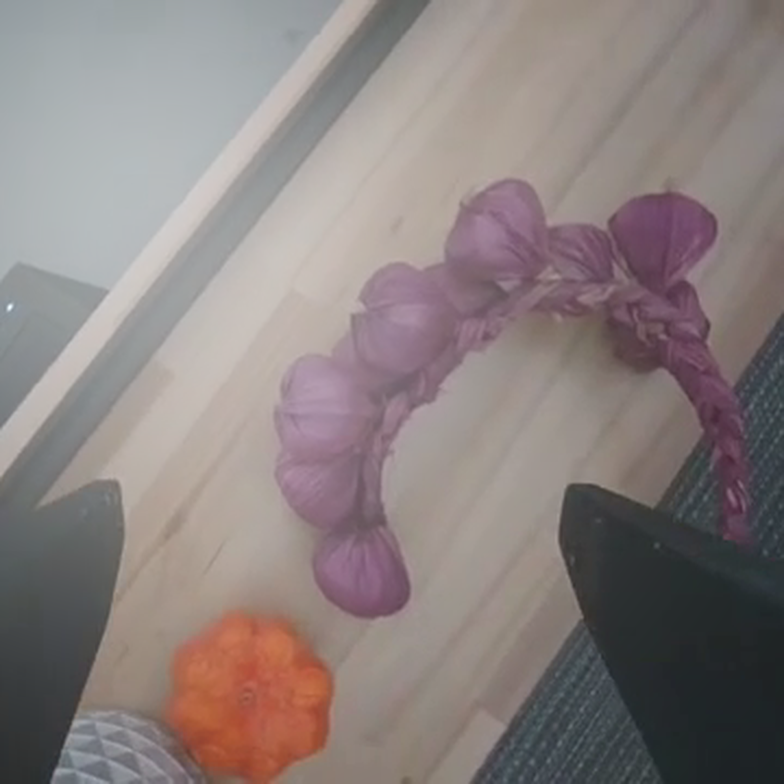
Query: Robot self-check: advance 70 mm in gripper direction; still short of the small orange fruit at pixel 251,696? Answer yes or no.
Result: yes
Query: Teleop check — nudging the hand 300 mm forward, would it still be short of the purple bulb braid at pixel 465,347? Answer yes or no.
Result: no
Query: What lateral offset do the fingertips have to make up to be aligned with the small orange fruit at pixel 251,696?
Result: left: 29 mm
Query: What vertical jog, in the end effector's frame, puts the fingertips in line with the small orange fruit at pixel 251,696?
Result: down: 175 mm
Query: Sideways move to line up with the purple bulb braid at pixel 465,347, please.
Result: right: 70 mm
